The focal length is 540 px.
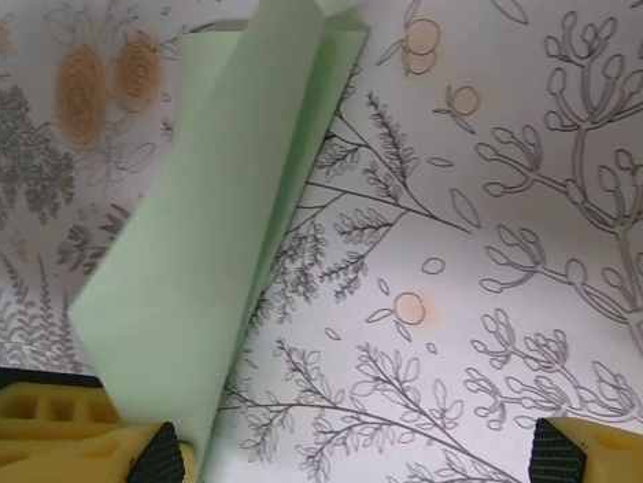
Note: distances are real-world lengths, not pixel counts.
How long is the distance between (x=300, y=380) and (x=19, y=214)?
18.8 centimetres

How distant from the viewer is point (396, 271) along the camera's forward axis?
144mm

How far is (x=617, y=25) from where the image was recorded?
0.346 feet

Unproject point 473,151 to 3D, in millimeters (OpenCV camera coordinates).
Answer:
(37, -22, 127)

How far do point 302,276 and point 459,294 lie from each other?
0.051 metres

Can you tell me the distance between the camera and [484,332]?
13.0 centimetres

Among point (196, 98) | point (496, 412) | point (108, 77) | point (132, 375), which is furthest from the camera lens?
point (108, 77)

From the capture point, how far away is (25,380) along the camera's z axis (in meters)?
0.173

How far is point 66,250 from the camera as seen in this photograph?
0.250 m

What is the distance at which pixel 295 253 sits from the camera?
0.165 meters

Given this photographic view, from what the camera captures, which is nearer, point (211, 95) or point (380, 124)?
point (211, 95)

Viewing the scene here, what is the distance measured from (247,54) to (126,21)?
109 millimetres

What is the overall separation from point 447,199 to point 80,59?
0.577 feet

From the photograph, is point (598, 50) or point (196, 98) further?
point (196, 98)

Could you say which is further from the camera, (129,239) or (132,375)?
(132,375)

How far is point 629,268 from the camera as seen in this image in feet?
0.356

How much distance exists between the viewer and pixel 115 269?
0.439 feet

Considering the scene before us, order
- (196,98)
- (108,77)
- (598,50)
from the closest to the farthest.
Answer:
1. (598,50)
2. (196,98)
3. (108,77)

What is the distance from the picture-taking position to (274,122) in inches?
5.21

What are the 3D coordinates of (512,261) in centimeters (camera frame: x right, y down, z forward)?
(4.5, 0.5, 12.4)

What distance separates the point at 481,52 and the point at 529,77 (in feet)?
0.044

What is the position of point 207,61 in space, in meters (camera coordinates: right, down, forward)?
(-0.037, -0.059, 0.178)

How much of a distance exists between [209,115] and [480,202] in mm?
67
